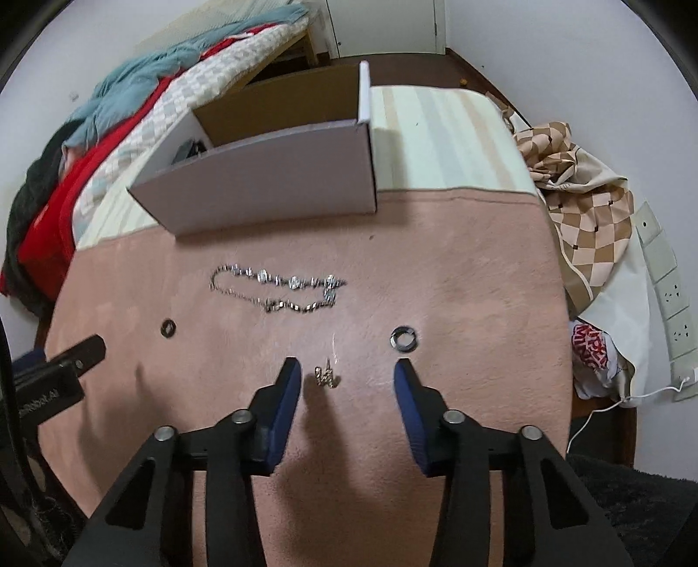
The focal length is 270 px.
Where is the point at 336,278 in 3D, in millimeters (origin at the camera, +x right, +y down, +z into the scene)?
(-7, -10, 159)

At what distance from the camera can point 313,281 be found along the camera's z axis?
160mm

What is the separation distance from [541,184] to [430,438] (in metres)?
0.63

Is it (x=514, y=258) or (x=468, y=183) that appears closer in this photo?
(x=514, y=258)

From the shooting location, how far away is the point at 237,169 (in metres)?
0.14

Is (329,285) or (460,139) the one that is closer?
(329,285)

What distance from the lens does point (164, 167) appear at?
0.17 metres

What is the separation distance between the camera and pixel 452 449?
0.06 m

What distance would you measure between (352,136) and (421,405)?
126 mm

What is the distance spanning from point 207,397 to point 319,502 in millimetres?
89

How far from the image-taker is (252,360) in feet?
0.48

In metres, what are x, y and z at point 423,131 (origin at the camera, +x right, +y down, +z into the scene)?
(0.071, -0.154, 0.210)

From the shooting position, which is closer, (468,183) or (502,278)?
(502,278)

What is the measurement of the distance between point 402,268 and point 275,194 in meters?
0.09

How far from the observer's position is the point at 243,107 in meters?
0.20

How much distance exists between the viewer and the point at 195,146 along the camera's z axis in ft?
0.58

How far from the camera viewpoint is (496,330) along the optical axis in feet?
0.43
